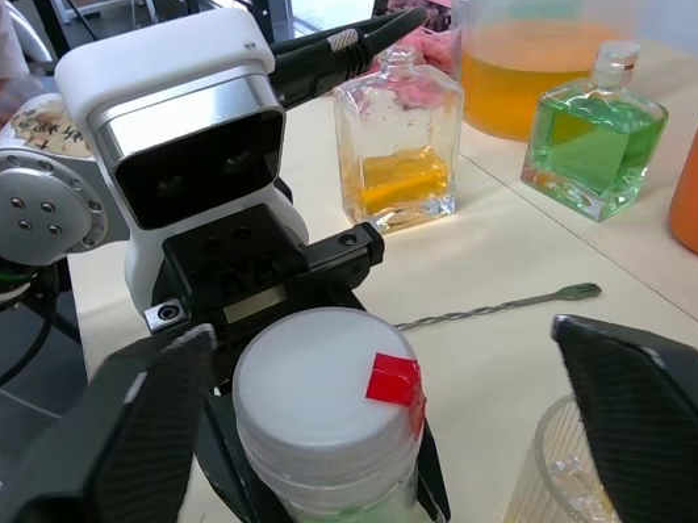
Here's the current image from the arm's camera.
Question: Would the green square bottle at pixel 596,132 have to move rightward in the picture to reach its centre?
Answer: no

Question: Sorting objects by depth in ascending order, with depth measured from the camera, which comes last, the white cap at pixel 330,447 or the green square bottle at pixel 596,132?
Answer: the green square bottle

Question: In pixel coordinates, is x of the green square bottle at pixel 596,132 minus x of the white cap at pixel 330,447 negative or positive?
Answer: positive

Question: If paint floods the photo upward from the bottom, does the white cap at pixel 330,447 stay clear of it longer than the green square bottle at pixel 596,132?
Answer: no

